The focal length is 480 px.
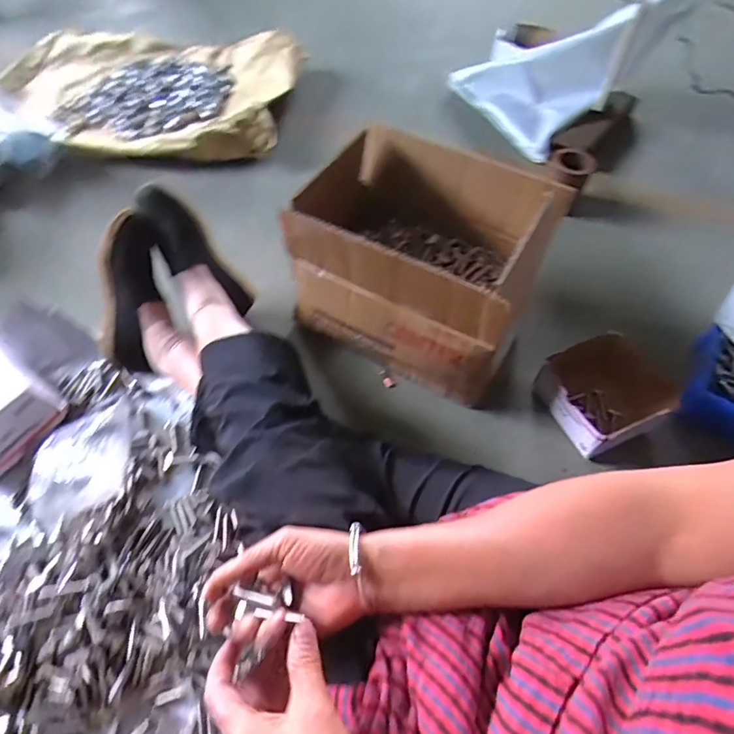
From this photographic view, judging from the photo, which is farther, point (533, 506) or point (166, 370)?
point (166, 370)

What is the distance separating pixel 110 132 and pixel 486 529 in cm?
128.0

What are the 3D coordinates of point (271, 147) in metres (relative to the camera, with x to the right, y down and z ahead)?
(-0.214, -0.494, 1.083)

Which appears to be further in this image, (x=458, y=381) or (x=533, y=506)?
(x=458, y=381)

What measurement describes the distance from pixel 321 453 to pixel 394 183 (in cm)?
50.0

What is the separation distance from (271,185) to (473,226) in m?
0.540

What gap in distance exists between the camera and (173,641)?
1.894ft

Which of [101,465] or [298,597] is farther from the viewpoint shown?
[101,465]

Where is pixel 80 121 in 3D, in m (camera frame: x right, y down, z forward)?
(-0.701, -0.602, 1.175)

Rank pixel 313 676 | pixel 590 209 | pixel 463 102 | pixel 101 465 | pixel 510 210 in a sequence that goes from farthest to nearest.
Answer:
pixel 463 102, pixel 590 209, pixel 510 210, pixel 101 465, pixel 313 676

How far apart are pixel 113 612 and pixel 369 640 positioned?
1.308 feet

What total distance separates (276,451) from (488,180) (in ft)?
1.619

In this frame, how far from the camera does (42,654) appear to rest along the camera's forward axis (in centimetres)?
55.7

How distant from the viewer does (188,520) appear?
67.2cm

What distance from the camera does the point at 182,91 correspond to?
120.9cm

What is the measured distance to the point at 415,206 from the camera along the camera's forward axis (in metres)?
0.803

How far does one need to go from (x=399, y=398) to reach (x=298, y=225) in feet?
1.031

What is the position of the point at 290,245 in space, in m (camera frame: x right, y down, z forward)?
(-0.110, -0.175, 0.691)

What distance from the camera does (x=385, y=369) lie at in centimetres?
81.8

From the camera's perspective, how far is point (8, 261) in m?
0.920

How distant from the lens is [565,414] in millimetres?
728

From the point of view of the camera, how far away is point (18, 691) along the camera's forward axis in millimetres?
539

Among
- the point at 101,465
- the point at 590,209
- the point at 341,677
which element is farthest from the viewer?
the point at 590,209
